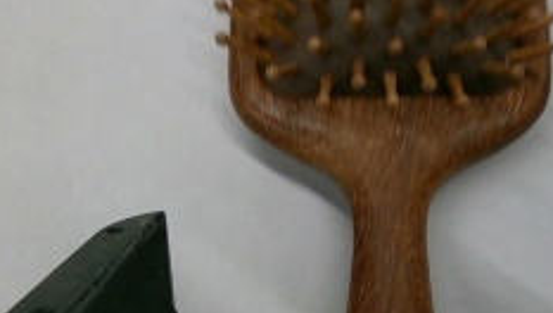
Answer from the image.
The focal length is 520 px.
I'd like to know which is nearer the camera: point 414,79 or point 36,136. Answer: point 414,79
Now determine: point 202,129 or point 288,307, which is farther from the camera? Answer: point 202,129
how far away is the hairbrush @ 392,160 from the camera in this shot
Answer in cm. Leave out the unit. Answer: 12.0
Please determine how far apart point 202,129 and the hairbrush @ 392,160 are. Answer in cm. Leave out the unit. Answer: 5.6
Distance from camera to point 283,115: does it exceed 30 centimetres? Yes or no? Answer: no
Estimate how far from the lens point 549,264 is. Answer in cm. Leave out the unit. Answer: 12.2
